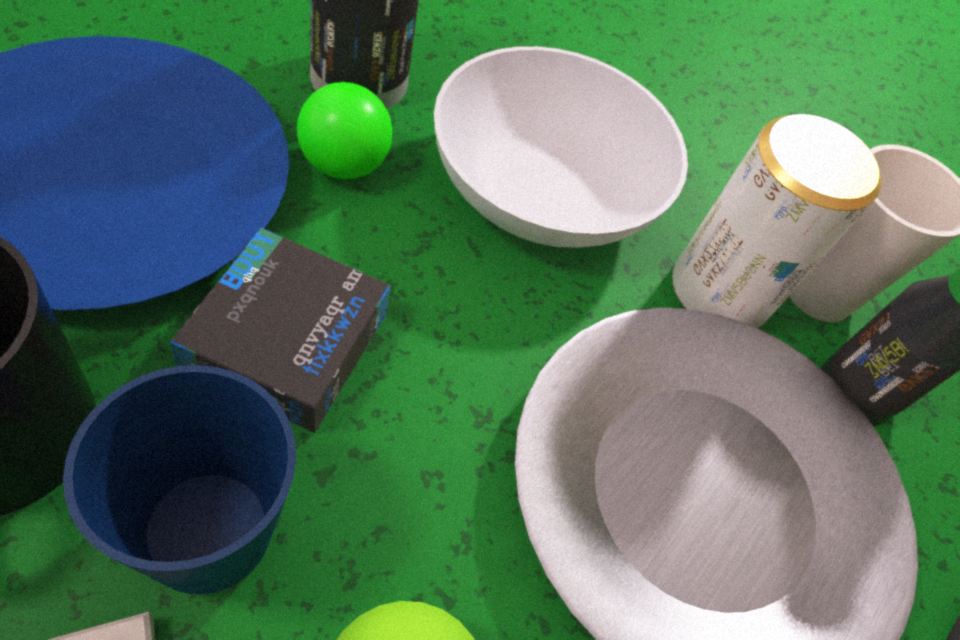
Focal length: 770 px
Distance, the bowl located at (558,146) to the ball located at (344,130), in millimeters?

Just about 160mm.

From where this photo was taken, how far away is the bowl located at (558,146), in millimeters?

Its depth is about 529mm.

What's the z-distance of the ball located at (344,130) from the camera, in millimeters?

Roughly 440mm.

